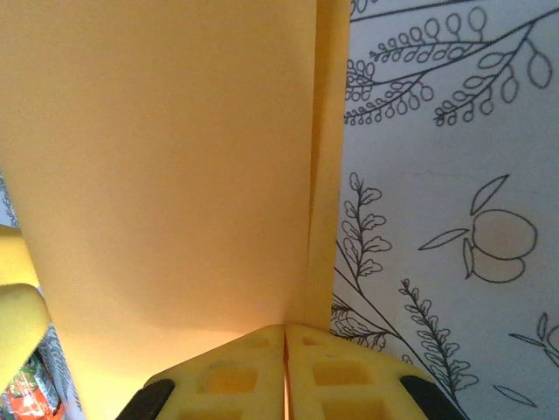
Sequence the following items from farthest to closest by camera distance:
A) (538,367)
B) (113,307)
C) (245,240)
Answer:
(113,307) → (245,240) → (538,367)

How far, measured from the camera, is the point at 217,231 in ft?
0.294

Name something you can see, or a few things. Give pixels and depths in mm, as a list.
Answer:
- sheet [175,157]: 87 mm

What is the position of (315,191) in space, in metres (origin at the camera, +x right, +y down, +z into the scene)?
(0.007, -0.004, 0.075)

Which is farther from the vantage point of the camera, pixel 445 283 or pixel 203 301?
pixel 203 301

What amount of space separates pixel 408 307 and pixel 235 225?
0.044 m

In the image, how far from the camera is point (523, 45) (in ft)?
0.159

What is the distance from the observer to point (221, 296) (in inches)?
3.80

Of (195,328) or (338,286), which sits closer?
(338,286)

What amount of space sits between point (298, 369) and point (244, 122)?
5.3 centimetres

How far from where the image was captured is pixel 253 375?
69mm

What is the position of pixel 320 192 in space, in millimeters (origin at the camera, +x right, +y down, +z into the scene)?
(8, -4, 74)

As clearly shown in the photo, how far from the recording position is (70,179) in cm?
10.5

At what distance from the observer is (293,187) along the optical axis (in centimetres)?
7.7

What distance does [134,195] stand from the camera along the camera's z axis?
0.319ft

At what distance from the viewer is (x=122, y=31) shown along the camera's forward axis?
0.081 m

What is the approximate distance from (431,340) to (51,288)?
0.134 m

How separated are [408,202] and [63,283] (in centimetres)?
12.5
